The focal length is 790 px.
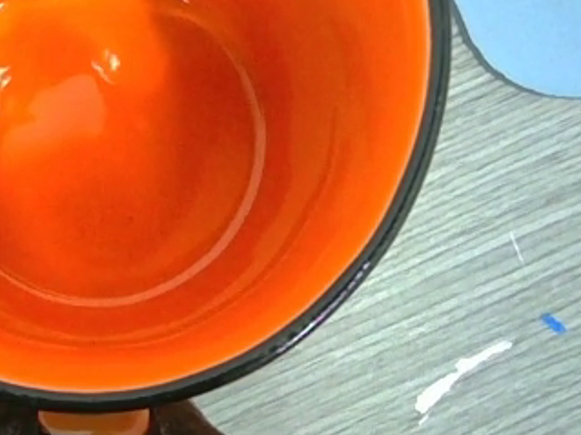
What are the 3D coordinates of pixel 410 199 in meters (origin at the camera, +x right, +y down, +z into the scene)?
(0.014, -0.002, 0.103)

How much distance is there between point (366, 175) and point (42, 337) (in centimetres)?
5.4

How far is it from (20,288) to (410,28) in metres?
0.077

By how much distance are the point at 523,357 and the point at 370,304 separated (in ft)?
0.143

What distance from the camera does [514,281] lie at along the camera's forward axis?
218 millimetres

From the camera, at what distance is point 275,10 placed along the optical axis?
12.9 centimetres

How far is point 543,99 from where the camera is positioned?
0.707ft

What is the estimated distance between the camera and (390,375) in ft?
0.693

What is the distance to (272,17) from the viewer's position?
0.131 metres

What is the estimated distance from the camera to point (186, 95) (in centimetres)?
14.2

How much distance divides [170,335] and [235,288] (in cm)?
1.4

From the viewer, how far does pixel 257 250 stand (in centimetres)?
12.9

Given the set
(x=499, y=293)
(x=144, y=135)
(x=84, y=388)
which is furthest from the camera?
(x=499, y=293)

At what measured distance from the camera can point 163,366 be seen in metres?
0.101

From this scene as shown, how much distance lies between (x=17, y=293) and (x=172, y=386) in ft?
0.161

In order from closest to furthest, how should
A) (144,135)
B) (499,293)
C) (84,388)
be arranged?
(84,388)
(144,135)
(499,293)

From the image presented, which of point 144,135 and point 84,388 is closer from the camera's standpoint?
point 84,388

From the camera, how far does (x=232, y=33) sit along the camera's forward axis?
0.458ft

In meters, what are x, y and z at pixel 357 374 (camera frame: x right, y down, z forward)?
(0.016, 0.040, 0.209)

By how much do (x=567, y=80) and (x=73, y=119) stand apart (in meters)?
0.130

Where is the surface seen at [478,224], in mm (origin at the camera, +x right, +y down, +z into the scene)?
(45, 2, 214)
